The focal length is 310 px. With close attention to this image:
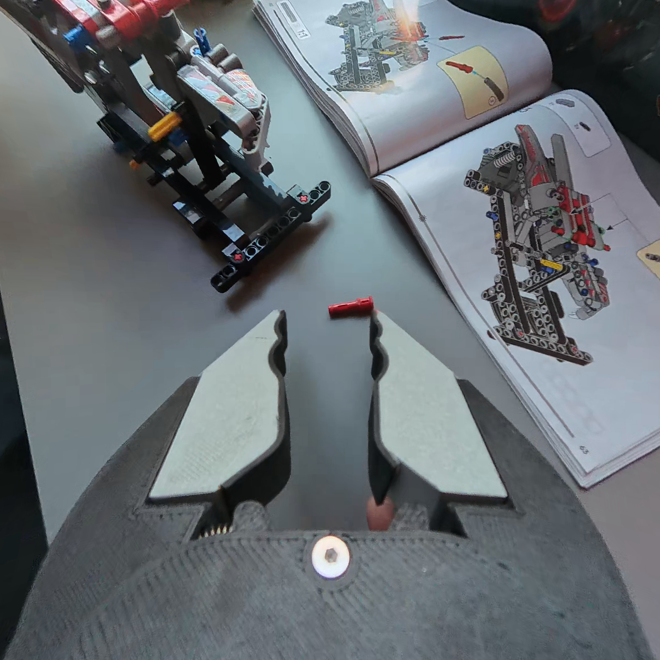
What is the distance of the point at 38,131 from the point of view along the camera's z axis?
0.233 m

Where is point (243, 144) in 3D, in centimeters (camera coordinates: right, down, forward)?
(-3.6, -7.8, 13.4)

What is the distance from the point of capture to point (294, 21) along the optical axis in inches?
9.56

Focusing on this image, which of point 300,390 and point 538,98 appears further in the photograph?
point 538,98

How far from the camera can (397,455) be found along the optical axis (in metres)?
0.070

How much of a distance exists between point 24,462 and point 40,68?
0.300 metres

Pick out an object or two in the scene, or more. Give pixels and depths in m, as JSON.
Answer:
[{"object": "small red pin", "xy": [350, 305], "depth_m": 0.167}, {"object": "open instruction booklet", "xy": [440, 113], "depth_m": 0.189}]

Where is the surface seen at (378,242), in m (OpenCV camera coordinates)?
(0.028, -0.050, 0.183)

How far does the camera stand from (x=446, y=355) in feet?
0.520

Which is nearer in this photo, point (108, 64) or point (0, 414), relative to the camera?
point (108, 64)

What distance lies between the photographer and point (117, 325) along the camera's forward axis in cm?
17.7

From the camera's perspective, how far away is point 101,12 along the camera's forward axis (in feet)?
0.394

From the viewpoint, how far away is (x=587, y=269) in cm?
16.7

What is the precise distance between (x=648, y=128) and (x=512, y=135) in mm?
78

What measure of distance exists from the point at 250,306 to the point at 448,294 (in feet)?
0.358

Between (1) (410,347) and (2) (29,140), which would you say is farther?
(2) (29,140)

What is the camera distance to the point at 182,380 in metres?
0.164

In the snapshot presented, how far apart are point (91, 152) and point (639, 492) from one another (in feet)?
1.212
